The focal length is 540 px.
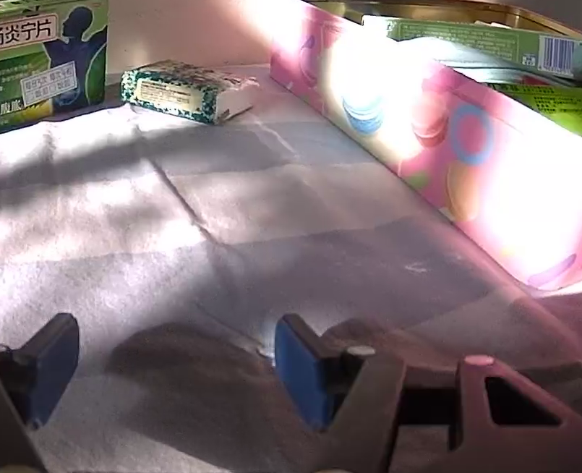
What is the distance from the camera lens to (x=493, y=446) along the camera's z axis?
0.236 feet

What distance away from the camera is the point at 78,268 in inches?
7.88

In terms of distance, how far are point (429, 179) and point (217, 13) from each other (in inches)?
9.43

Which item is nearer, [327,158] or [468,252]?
[468,252]

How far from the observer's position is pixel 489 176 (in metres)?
0.237

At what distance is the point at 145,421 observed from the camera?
5.96 inches

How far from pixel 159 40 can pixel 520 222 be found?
31.1 cm

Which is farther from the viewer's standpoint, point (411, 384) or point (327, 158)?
point (327, 158)

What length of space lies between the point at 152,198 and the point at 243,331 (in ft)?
0.302

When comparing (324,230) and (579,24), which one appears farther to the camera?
(579,24)

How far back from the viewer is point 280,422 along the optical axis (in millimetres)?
159

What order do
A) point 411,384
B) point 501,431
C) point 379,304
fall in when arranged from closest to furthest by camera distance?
point 501,431 → point 411,384 → point 379,304

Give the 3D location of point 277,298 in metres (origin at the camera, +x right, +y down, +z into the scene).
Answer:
(-0.005, 0.023, 0.204)

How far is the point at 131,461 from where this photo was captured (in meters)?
0.140

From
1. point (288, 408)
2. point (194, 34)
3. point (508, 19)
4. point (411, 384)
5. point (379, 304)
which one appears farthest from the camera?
point (508, 19)

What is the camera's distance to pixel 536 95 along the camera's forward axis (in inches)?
10.96

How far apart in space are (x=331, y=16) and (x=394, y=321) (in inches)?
8.35

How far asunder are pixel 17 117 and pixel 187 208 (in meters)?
0.143

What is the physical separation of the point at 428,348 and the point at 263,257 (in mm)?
77

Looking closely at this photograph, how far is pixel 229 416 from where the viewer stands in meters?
0.158

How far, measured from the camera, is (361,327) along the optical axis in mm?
197

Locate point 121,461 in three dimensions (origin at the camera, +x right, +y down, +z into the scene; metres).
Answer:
(-0.045, 0.065, 0.139)

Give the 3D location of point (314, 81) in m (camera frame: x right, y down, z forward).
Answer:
(0.019, -0.105, 0.361)
